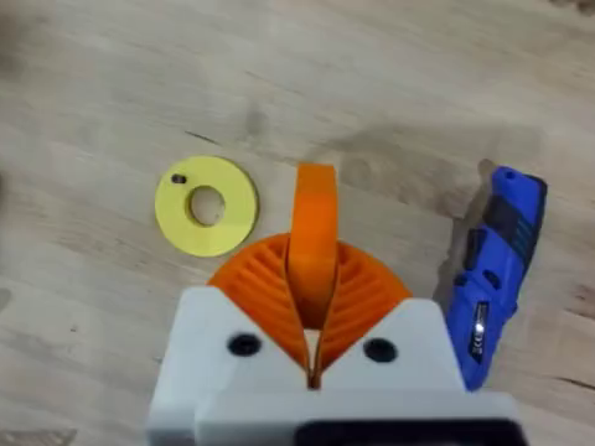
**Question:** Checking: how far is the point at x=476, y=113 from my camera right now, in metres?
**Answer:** The depth is 0.395 metres.

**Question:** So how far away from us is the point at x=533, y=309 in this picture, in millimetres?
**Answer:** Maybe 412 millimetres.

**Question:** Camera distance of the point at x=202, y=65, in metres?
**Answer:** Somewhere near 0.401 metres.

